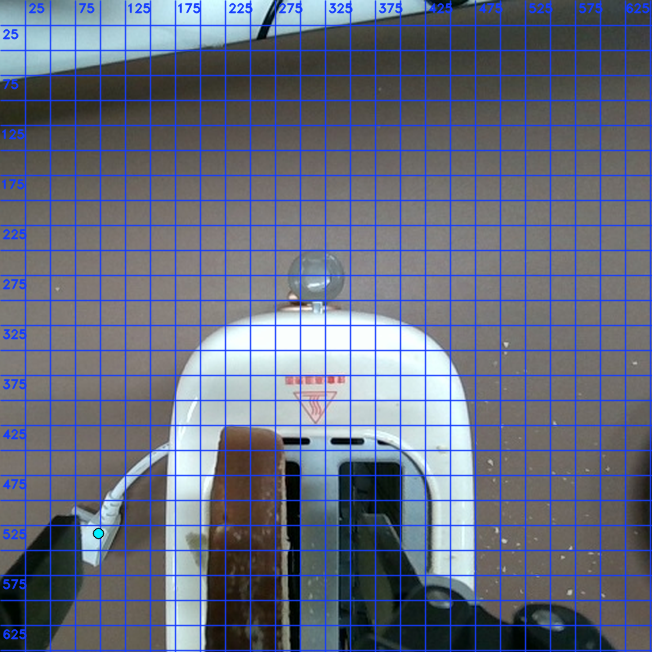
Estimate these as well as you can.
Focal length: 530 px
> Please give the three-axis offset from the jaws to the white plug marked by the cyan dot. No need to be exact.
left by 10 centimeters; down by 9 centimeters; forward by 19 centimeters
